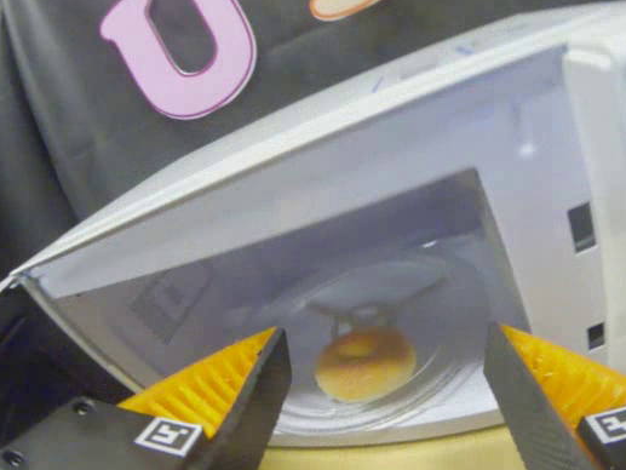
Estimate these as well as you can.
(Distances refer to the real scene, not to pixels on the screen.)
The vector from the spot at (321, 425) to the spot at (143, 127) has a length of 22.7 inches.
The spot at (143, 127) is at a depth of 23.8 inches.
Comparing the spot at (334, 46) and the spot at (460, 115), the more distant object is the spot at (334, 46).
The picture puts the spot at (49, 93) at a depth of 22.4 inches.
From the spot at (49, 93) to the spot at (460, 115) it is 29.7 inches.
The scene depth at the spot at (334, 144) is 4.8 inches.
